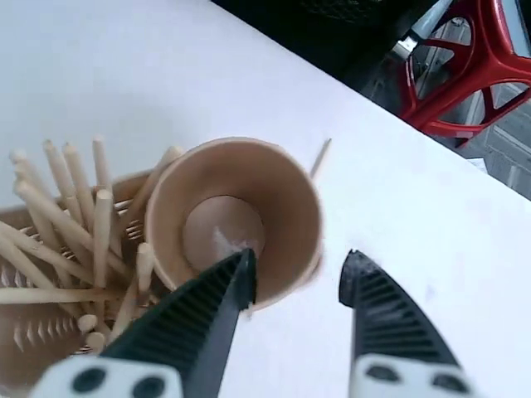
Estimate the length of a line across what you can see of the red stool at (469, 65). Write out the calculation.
Physical span ~ 41.1 cm
Edge pixels: (400, 114), (510, 37)
Span in the image = sqrt((510 - 400)**2 + (114 - 37)**2) = 134 px
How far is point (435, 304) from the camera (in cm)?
36.6
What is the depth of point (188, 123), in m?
0.346
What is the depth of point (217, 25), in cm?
38.0
